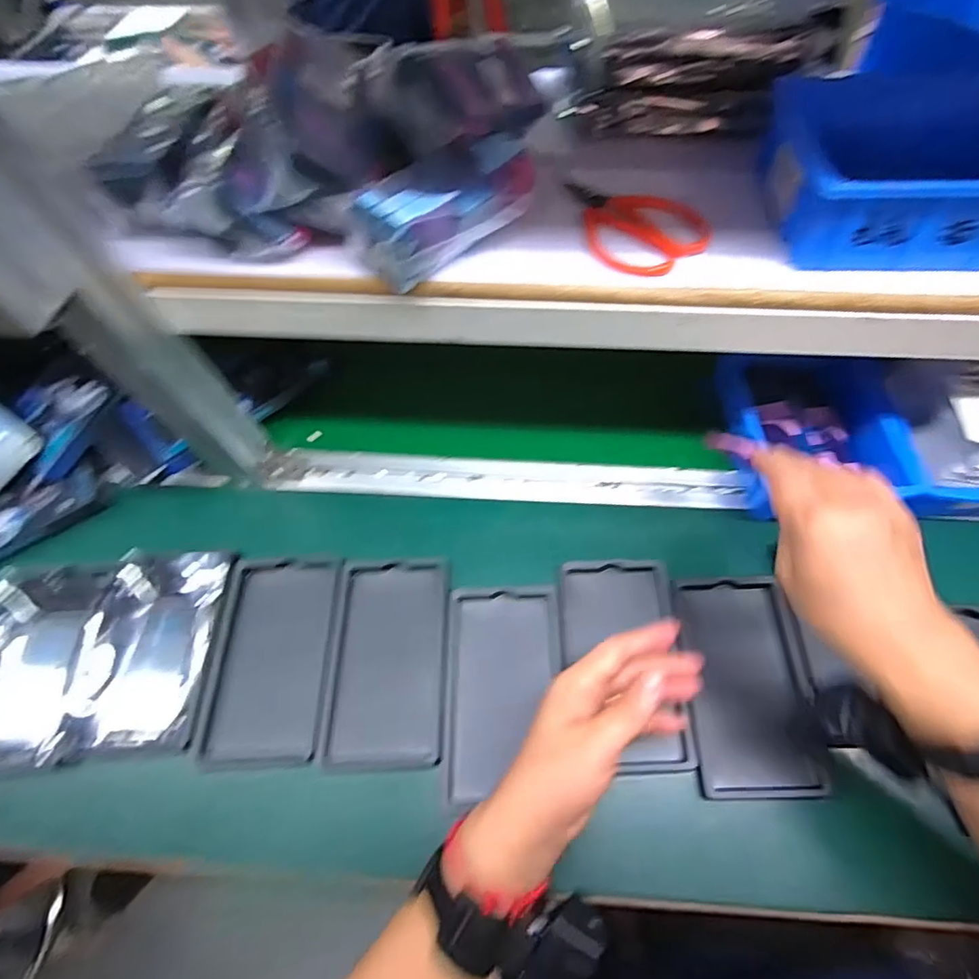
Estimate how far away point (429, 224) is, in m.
0.319
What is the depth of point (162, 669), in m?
0.431
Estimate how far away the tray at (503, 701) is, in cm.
42.4
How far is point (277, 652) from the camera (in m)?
0.433
